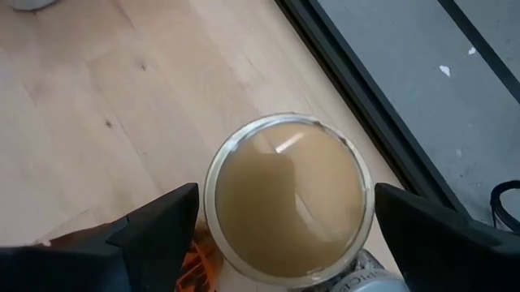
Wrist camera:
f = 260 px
Operator: If this photo were rotated 90 degrees counterclockwise, would the tan lid at (286, 195) be above or below the black table-edge rail at (366, 129)?
Robot: below
Operator: After a horizontal flip of the image, would the black table-edge rail at (366, 129) sit on the left side of the tan lid at (286, 195)?
Robot: yes
Operator: Pulled directly away from the camera, would the tan lid at (286, 195) lead the way ahead of the black table-edge rail at (366, 129)?
Robot: no
Operator: Turn the image upside down: which of the black table-edge rail at (366, 129) or the tan lid at (286, 195) would now appear higher?
Robot: the tan lid
